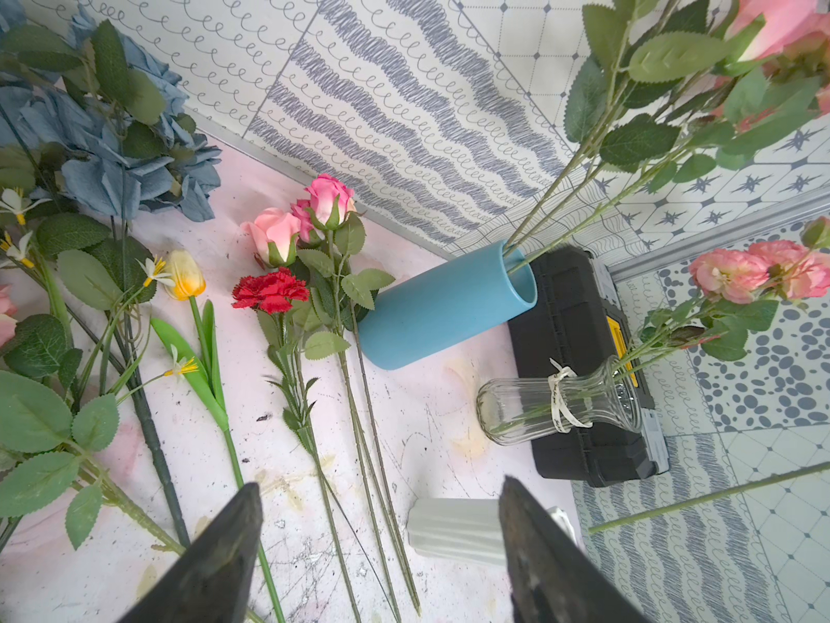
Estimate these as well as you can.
Lining my fingers up with the red carnation at pixel (x=269, y=293) takes a sideways move of 4.2in to the left.
Compared with the jaws, the matte blue cylindrical vase at pixel (x=462, y=297) is off to the right.
Right now, the white vase at pixel (x=452, y=528) is 13.6in from the gripper tips.
